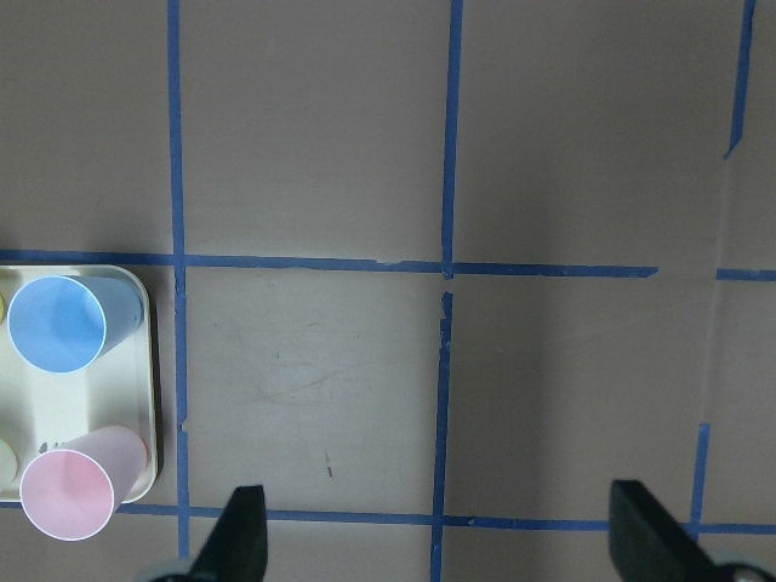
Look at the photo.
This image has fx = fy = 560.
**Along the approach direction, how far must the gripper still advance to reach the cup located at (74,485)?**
Around 11.7 inches to go.

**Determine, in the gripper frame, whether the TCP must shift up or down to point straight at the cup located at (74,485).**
Move down.

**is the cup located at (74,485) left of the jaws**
yes

